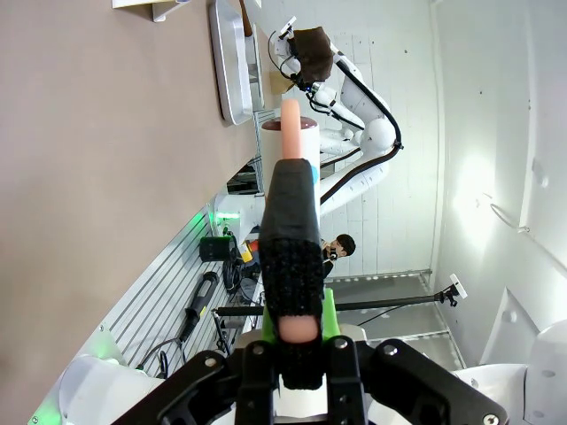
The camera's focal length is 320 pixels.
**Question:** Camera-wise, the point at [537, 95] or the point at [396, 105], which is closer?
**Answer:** point at [537, 95]

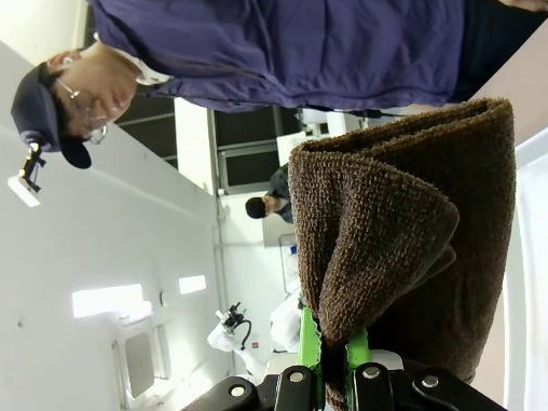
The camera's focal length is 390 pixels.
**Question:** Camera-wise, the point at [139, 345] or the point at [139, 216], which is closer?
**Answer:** point at [139, 345]

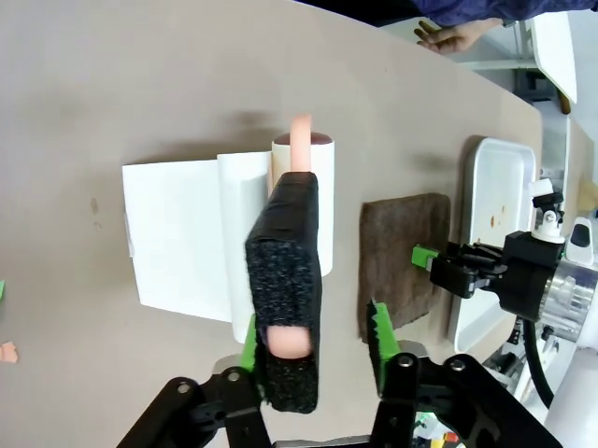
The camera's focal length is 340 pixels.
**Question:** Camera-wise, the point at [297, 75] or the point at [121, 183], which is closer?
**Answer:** point at [121, 183]

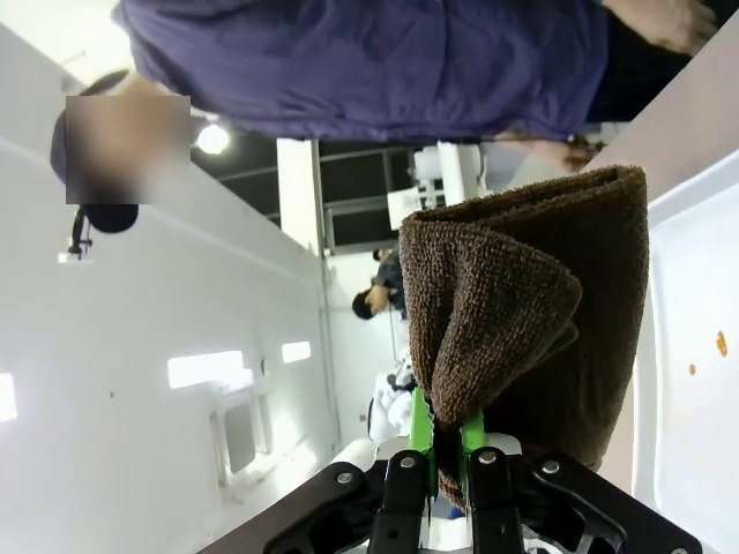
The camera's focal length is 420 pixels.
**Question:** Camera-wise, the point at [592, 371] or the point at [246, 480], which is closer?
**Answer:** point at [592, 371]

